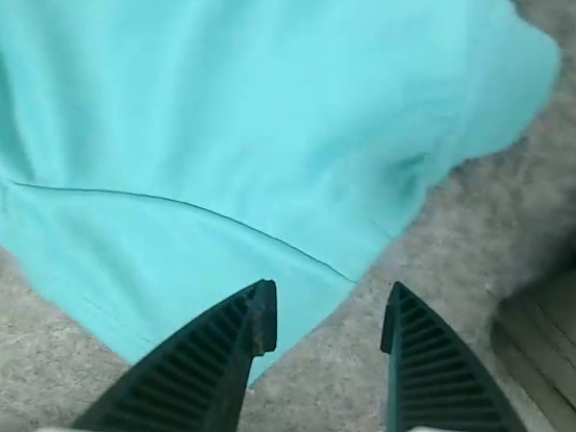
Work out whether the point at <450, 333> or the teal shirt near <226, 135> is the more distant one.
The teal shirt near <226, 135>
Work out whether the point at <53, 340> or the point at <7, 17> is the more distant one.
The point at <53, 340>
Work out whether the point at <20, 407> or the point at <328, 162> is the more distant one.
The point at <20, 407>
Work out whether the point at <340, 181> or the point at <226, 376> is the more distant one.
The point at <340, 181>
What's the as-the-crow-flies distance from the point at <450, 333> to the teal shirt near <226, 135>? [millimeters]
122 millimeters
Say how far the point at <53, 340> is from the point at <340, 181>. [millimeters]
151 millimeters
